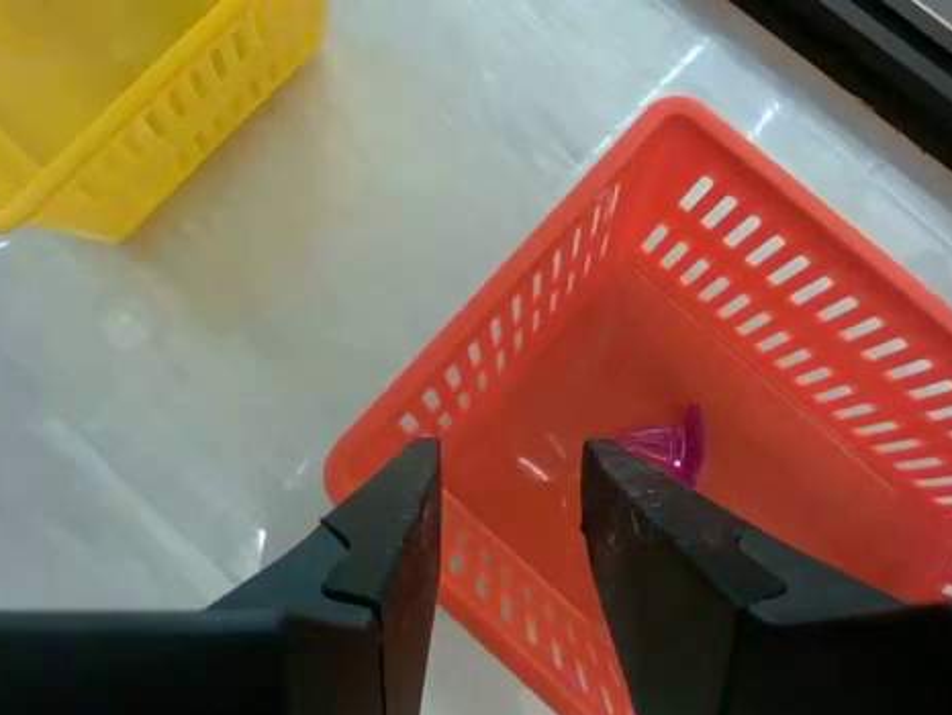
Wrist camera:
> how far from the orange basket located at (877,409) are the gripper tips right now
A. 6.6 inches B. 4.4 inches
B
